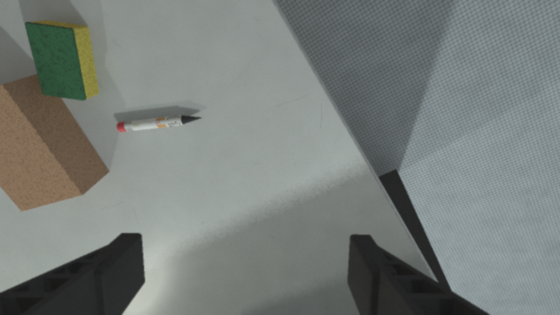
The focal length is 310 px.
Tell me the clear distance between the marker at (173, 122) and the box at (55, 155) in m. 0.067m
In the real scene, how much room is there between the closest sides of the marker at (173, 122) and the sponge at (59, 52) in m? 0.048m
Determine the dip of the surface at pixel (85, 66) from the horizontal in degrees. 89 degrees
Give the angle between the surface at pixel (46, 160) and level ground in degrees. 0 degrees
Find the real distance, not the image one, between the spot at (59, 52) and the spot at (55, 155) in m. 0.141m
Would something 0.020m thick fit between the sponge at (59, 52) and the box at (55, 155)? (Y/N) N
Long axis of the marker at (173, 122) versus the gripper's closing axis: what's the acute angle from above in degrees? 10 degrees
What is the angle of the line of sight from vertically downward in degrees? 29 degrees
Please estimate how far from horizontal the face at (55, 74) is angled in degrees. 0 degrees
